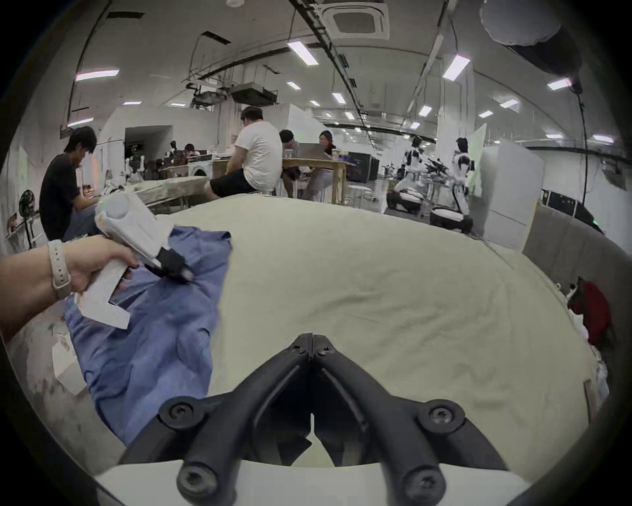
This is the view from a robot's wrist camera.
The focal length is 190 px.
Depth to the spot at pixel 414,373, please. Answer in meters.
Maybe 0.196 m.
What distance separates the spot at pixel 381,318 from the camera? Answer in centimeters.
Depth: 29.2 cm.
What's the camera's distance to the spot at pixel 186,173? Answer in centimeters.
Approximately 225.4 cm.
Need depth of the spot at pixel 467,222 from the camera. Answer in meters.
2.154 m or so.
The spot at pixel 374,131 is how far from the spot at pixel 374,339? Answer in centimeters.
roughly 828.1 cm
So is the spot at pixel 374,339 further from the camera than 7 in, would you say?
Yes.
